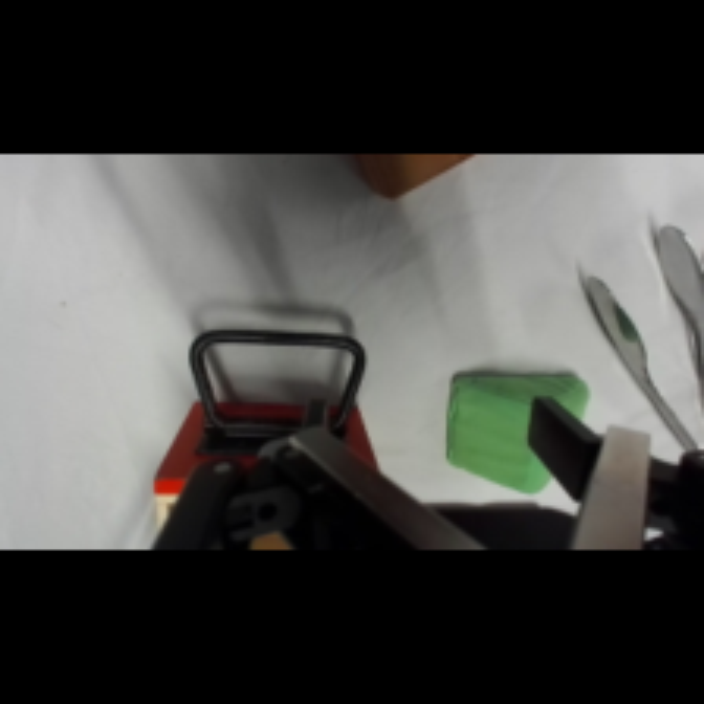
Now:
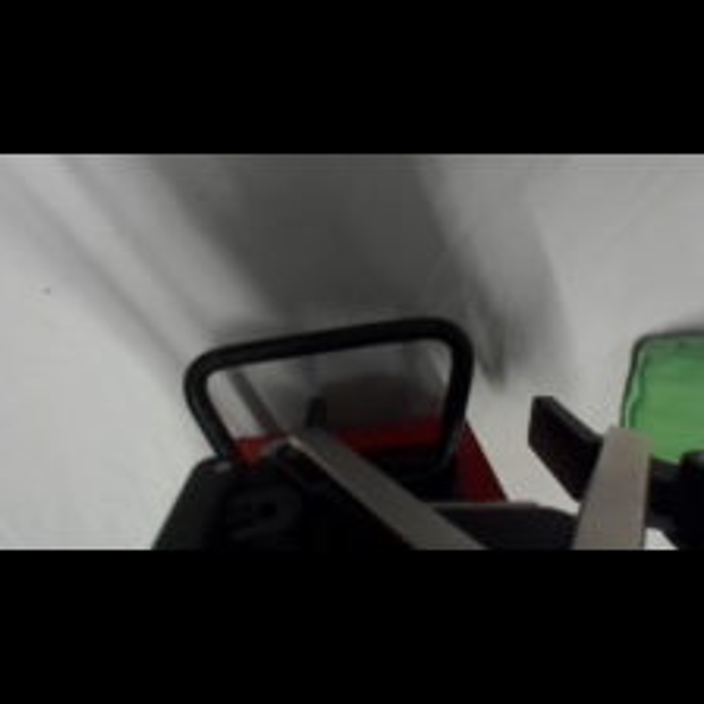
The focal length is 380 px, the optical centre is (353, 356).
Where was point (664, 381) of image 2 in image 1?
[466, 402]
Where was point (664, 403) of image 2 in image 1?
[466, 417]
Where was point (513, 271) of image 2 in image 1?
[374, 325]
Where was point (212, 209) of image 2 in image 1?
[184, 266]
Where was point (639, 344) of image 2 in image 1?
[454, 377]
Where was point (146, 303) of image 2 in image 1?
[130, 319]
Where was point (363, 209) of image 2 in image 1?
[280, 277]
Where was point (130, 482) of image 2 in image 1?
[96, 444]
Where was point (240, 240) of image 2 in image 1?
[200, 287]
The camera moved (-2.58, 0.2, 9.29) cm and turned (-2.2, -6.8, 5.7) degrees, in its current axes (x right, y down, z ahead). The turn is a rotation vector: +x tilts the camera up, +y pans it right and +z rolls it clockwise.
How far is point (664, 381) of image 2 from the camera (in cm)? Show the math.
In image 1: (466, 402)
Lens distortion: small
With the camera's turn undone = (466, 402) rotated by (2.2, 6.8, -5.7) degrees = (520, 375)
Disparity in x = 520 − 664 = -144 px
Pixels from centre = 520 − 353 = 167 px
Depth = (focal length × move right − pixels from centre × move ahead) / disparity = (380 × (-2.58) − 167 × 9.29) / (-144) = (-980.4 − 1551.43) / (-144) = -2531.83 / (-144) = 17.6 cm
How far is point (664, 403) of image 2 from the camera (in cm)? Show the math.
In image 1: (466, 417)
Lens distortion: small
With the camera's turn undone = (466, 417) rotated by (2.2, 6.8, -5.7) degrees = (521, 390)
Disparity in x = 521 − 664 = -143 px
Pixels from centre = 521 − 353 = 168 px
Depth = (focal length × move right − pixels from centre × move ahead) / disparity = (380 × (-2.58) − 168 × 9.29) / (-143) = (-980.4 − 1560.72) / (-143) = -2541.12 / (-143) = 17.8 cm
